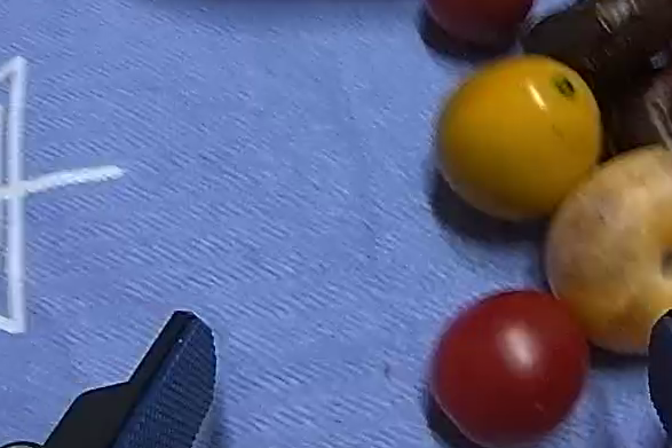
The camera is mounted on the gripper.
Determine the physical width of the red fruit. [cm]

3.2

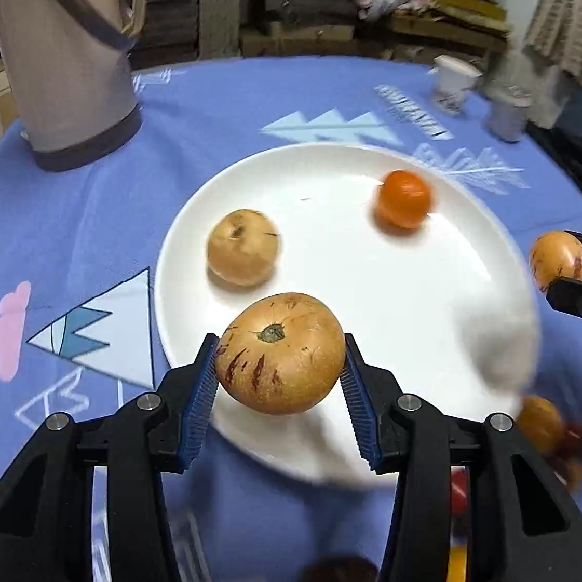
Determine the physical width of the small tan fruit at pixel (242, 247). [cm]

4.3

